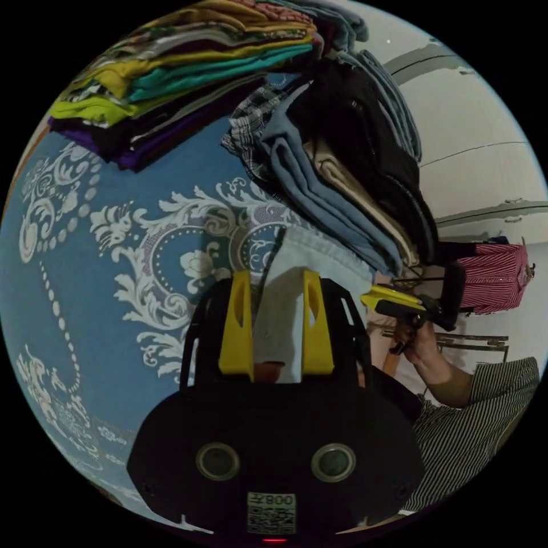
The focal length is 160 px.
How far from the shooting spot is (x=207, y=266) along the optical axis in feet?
0.648

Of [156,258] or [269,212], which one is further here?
[269,212]

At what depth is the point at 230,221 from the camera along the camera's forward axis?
21.4cm

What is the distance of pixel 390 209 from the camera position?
18.6 cm

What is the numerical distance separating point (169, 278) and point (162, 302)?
31 millimetres

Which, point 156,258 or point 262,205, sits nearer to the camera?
point 156,258

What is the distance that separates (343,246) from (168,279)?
0.307 m

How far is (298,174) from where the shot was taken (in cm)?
17.5

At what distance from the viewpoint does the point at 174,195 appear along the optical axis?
0.585 ft

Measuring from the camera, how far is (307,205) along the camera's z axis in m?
0.213

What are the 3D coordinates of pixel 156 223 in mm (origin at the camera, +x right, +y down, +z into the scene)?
(-159, -74, 167)

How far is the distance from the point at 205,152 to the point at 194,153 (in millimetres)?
19

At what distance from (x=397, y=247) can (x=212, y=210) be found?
12.72 inches

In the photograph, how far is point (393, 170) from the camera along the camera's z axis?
0.128m

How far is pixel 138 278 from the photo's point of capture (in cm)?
15.5

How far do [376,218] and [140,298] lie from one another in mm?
349

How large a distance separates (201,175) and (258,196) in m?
0.096

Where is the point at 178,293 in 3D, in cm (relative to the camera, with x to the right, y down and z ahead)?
(-12.4, 1.7, 17.9)

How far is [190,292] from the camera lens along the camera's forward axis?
18.6 cm

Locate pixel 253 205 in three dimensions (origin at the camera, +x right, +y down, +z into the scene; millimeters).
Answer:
(-38, -115, 232)

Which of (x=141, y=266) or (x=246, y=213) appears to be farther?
(x=246, y=213)
